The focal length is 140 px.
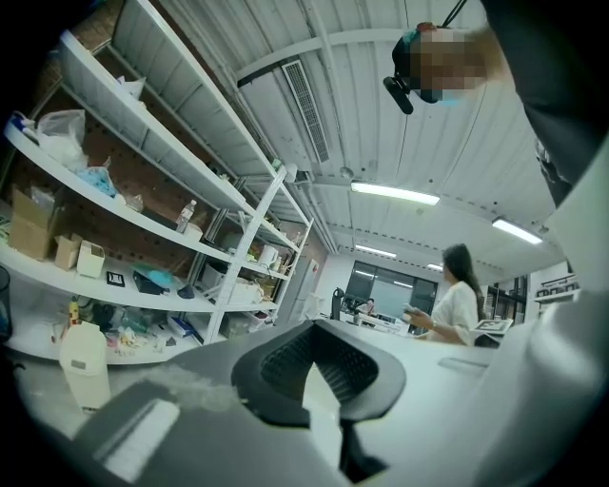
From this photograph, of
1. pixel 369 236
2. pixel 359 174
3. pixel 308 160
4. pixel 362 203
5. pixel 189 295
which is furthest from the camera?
pixel 369 236

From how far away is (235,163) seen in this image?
49.54 inches

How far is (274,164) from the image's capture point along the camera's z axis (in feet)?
4.12

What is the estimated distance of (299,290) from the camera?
2639 mm

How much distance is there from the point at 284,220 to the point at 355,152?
1493 mm

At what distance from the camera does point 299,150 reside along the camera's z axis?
1688 millimetres

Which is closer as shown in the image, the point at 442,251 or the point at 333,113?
the point at 333,113

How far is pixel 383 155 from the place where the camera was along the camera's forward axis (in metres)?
1.62

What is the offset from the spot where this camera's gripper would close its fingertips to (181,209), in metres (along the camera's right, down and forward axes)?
(-1.222, -0.407, 0.972)

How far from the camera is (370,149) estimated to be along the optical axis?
162.4cm

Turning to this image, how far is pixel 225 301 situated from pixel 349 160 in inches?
92.51

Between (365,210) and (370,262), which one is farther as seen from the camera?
(370,262)

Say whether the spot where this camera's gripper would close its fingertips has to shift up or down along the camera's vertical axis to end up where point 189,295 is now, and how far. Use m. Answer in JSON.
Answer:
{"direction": "down", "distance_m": 0.307}

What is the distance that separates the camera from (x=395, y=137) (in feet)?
4.30

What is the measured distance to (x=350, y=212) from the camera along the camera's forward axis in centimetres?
324.4

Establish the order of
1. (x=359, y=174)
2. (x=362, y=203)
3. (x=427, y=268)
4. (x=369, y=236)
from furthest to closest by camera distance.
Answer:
(x=427, y=268) > (x=369, y=236) > (x=362, y=203) > (x=359, y=174)

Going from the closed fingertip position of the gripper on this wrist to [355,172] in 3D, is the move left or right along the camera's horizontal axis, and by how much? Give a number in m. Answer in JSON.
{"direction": "right", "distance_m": 0.743}

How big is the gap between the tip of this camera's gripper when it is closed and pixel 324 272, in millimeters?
5581

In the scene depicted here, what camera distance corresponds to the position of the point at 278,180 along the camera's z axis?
4.248ft

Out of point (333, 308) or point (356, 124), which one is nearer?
point (356, 124)

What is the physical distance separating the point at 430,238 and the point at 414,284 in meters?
2.83

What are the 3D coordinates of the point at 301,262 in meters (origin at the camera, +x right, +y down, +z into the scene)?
(-0.148, 0.318, 2.777)

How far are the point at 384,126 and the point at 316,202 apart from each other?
1.67 meters

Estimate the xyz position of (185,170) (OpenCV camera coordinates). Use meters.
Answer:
(-0.866, -0.534, 0.751)

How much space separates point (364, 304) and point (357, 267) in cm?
154.2

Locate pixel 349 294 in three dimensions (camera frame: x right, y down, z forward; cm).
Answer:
(156.1, 182.4, 522.5)

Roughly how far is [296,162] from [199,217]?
1.48 metres
